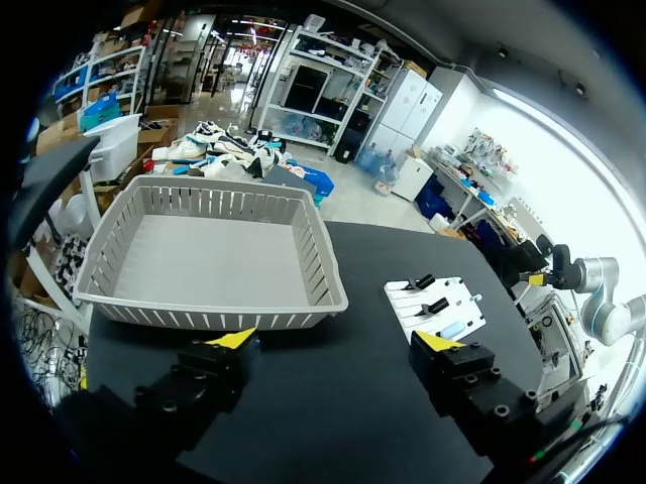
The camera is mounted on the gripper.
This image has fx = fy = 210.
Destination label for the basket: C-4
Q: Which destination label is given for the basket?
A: C-4
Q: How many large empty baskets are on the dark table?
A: One
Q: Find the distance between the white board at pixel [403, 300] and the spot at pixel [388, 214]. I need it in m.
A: 2.18 meters
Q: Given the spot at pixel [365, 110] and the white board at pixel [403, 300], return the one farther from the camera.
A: the spot at pixel [365, 110]
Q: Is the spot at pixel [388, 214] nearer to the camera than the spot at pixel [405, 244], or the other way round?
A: the spot at pixel [405, 244]
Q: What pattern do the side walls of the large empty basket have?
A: Rows of vertical slots
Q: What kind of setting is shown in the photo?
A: The setting is a cluttered indoor workshop or laboratory.
